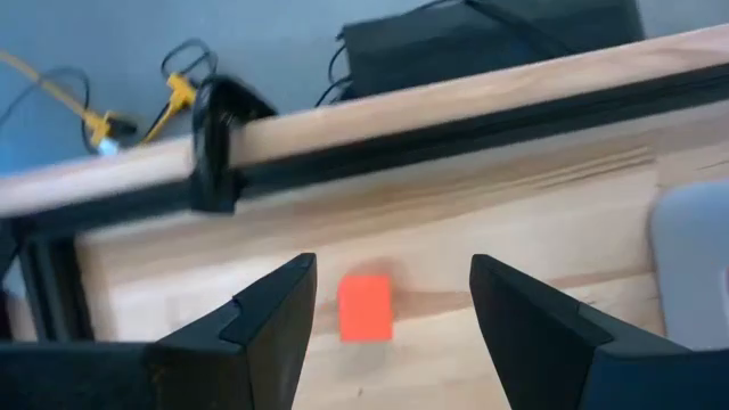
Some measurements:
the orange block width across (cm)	3.0
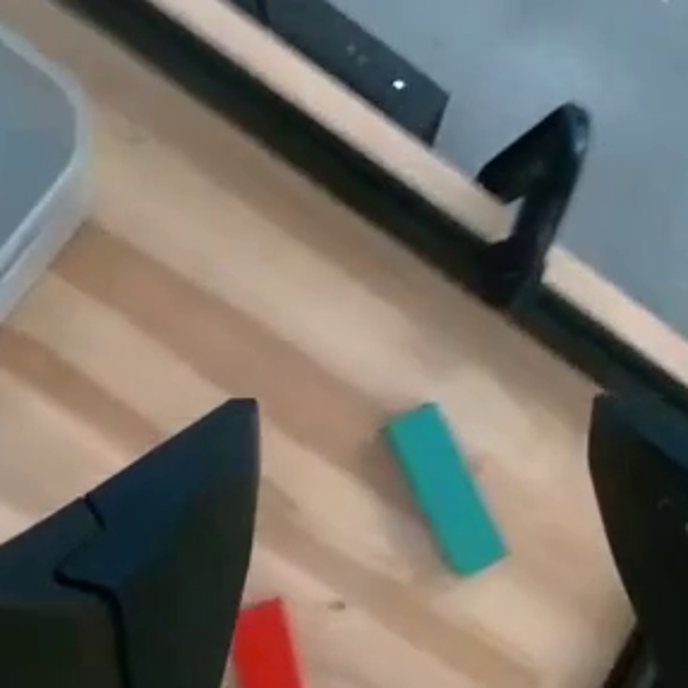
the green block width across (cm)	2.5
